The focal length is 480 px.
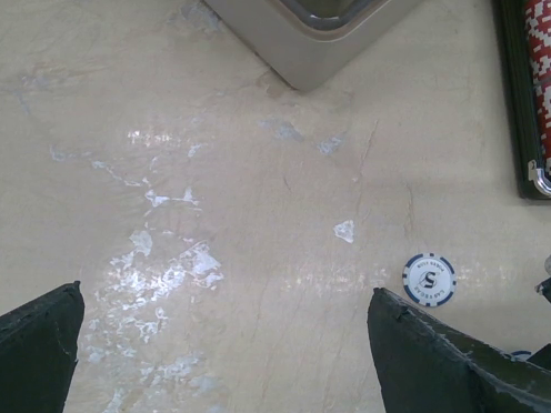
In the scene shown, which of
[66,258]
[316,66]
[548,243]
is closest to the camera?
[316,66]

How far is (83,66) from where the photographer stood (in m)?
0.384

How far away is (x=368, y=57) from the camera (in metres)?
0.400

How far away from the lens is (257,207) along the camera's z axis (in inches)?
14.50

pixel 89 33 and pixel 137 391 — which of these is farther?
pixel 89 33

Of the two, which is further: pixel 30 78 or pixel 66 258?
pixel 30 78

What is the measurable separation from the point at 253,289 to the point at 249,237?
0.129 feet

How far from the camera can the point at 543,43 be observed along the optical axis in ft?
1.204

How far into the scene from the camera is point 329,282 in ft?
1.180

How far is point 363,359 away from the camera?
13.76 inches

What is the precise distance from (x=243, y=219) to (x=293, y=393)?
133 mm

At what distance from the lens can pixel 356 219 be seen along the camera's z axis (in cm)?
37.1

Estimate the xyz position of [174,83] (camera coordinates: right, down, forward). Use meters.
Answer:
(-0.082, -0.099, 0.386)

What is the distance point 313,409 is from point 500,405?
0.957 ft

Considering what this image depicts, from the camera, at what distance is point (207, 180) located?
14.59 inches

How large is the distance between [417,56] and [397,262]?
17.3 cm

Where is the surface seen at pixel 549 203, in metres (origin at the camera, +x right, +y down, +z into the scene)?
(0.214, -0.002, 0.383)

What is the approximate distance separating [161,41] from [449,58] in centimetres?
23.9

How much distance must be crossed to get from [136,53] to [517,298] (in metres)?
0.356

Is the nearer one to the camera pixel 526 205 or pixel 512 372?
pixel 512 372

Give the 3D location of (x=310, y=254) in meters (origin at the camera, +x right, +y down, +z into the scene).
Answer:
(0.026, 0.037, 0.363)

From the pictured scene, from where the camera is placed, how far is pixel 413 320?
11.2cm

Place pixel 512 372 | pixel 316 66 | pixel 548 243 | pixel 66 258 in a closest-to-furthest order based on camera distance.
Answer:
pixel 512 372 < pixel 316 66 < pixel 66 258 < pixel 548 243
